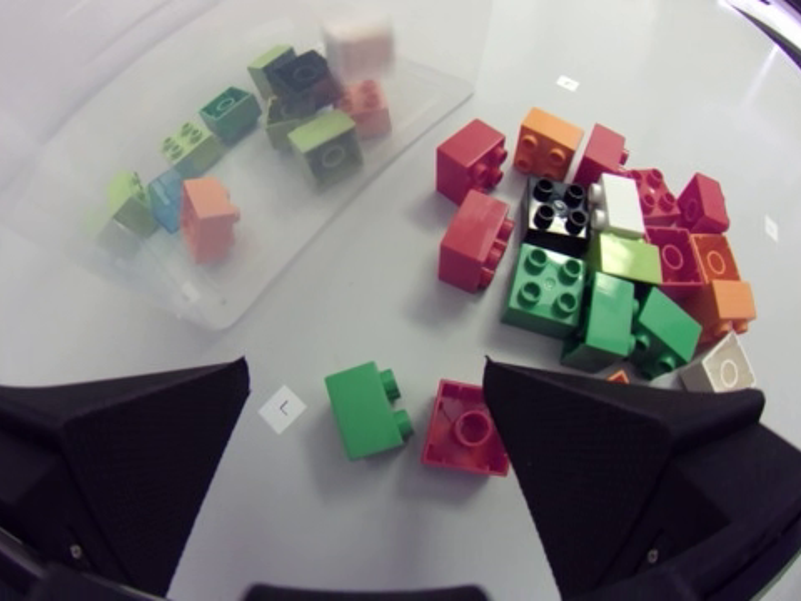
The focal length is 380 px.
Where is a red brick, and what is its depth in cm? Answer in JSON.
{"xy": [464, 429], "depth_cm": 12.7}
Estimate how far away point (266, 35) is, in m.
0.089
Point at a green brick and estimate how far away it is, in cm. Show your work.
Pixel: (367, 409)
Edge pixels: (336, 419), (395, 401)
Size in the image = √((395 − 336)² + (419 − 401)²) = 62 px
Actual size ≈ 2.1 cm
Distance = focal length × actual size ÷ size in the image = 380 × 2.1 ÷ 62 = 12.9 cm
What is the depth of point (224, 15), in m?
0.074
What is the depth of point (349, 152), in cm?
16.8
